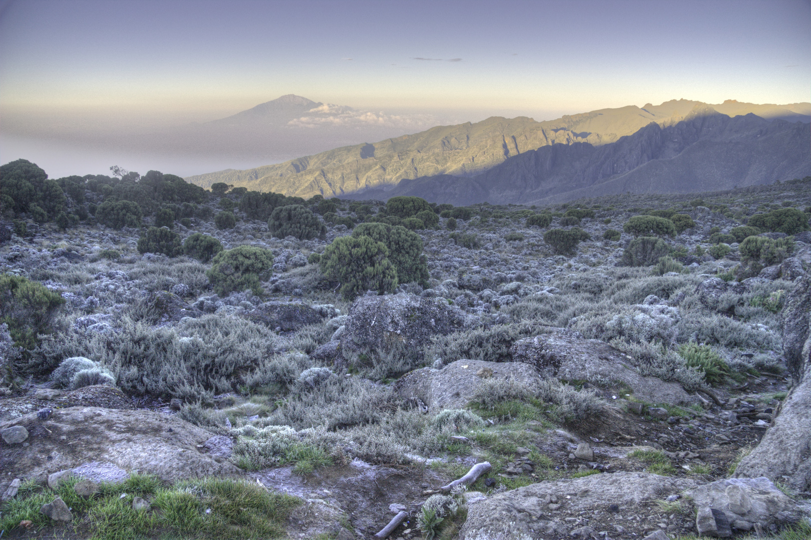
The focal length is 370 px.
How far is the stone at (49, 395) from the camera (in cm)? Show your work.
Opposite edges: (35, 393), (60, 393)
True span ≈ 28.7 cm
Apparent span = 60 - 35 = 25 px
Distance = focal length * true span / apparent span = 370 * 28.7 / 25 = 424.8 cm
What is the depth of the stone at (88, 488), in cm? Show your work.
Opposite edges: (73, 489), (100, 489)
True span ≈ 16.9 cm
Apparent span = 100 - 73 = 27 px
Distance = focal length * true span / apparent span = 370 * 16.9 / 27 = 231.6 cm
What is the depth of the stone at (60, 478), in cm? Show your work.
Opposite edges: (48, 486), (71, 469)
True span ≈ 19.3 cm
Apparent span = sqrt((71 - 48)^2 + (486 - 469)^2) = 29 px
Distance = focal length * true span / apparent span = 370 * 19.3 / 29 = 246.2 cm
